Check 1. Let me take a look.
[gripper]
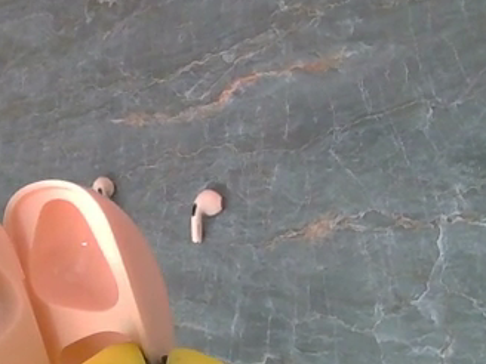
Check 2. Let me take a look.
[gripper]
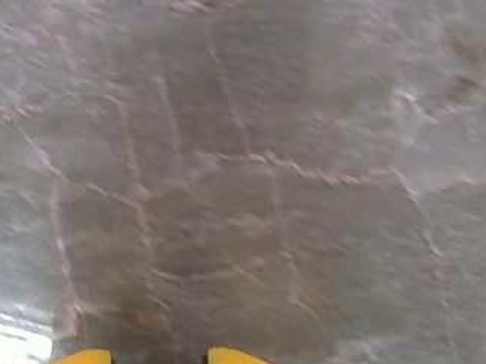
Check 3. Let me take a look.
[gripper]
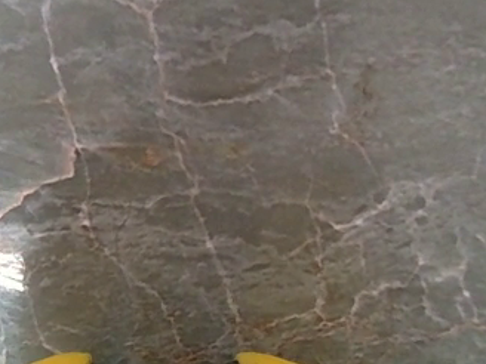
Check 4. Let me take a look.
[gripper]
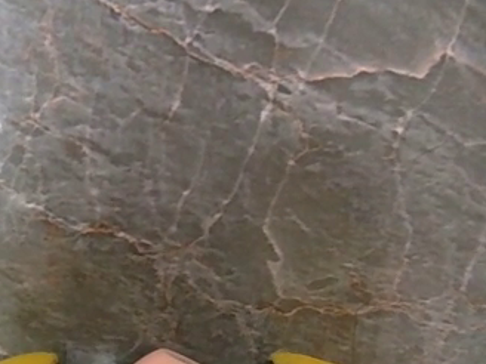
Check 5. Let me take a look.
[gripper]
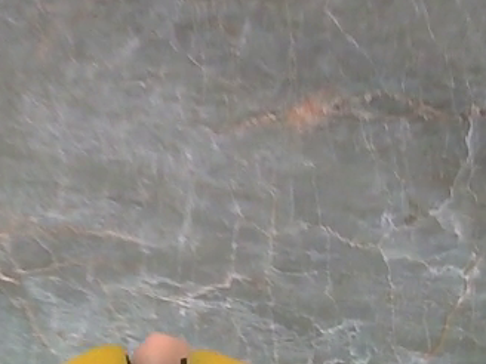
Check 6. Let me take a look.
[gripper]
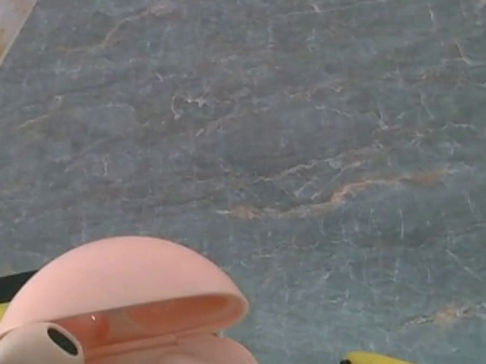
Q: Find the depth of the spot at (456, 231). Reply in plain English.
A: 42 cm.
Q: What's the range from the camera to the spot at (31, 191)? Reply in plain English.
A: That's 57 cm.
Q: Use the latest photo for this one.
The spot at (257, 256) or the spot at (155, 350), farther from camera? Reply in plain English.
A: My answer is the spot at (257, 256).
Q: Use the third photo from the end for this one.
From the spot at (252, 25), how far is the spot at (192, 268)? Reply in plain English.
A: roughly 4 cm
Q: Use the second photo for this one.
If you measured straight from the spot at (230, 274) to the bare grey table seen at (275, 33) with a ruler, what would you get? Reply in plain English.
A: About 4 cm apart.
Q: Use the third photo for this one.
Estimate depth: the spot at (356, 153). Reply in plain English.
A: Maybe 8 cm.
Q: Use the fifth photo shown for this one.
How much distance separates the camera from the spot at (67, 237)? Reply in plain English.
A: Maybe 24 cm.
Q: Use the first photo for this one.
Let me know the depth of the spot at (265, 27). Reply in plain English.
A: It's 38 cm away.
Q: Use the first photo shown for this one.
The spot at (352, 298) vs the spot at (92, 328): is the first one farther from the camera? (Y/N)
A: Y
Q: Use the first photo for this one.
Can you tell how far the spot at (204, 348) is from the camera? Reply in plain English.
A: 33 cm.
